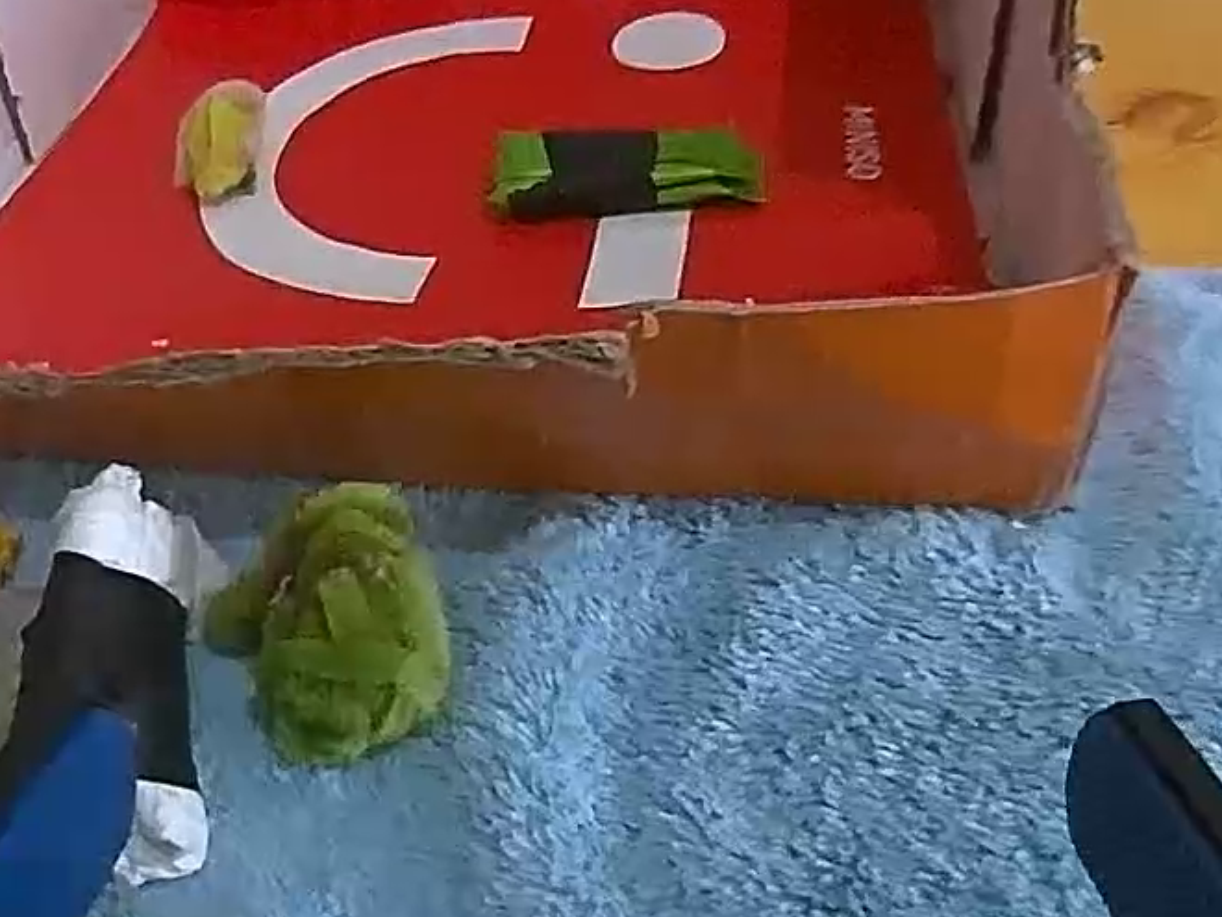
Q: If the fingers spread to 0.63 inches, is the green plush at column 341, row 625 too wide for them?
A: Yes.
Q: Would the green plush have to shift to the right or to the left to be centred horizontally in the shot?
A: right
